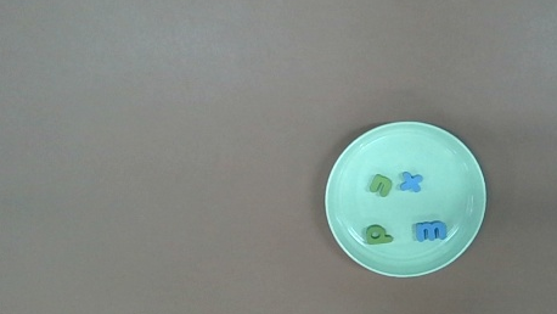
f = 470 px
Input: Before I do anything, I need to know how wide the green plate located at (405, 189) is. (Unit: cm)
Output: 19.9 cm.
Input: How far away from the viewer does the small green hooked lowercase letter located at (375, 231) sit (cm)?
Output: 61.5 cm.
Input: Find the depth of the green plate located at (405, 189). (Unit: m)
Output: 0.609 m.
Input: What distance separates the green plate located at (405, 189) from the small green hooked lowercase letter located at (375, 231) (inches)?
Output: 2.7 in.
